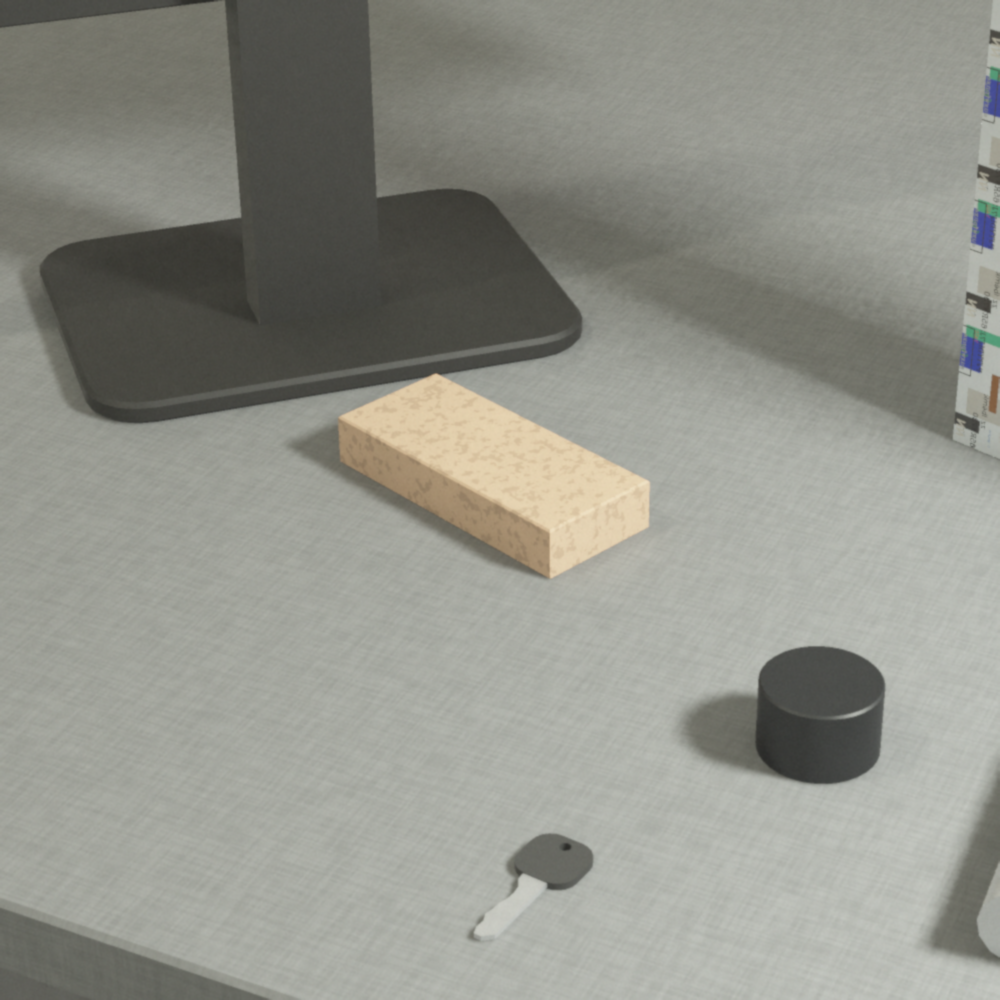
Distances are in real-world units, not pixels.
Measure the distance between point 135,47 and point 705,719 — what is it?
0.70 metres

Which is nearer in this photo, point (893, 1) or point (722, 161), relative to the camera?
point (722, 161)

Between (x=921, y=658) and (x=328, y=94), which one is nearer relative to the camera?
(x=921, y=658)

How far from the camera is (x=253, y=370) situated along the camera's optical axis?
104.7 centimetres

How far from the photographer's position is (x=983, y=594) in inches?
35.83

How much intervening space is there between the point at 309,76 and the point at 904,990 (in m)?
0.48

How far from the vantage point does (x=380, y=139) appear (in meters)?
1.28

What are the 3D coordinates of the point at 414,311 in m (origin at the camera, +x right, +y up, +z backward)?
(-0.038, 0.083, -1.092)

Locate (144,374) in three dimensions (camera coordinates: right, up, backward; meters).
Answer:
(-0.150, 0.053, -1.045)

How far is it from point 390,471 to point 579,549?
0.09m

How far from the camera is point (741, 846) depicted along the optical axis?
788 mm

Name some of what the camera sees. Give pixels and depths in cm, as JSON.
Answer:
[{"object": "box", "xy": [495, 474], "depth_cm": 94.7}, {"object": "cylinder", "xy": [819, 714], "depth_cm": 80.1}]

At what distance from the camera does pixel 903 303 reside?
43.86 inches

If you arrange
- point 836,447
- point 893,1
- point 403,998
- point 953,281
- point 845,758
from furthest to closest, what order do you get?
point 893,1
point 953,281
point 836,447
point 845,758
point 403,998

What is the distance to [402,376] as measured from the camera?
41.51 inches

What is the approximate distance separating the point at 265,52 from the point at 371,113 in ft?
0.18

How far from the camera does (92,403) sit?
40.70 inches

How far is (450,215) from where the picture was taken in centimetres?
117.8
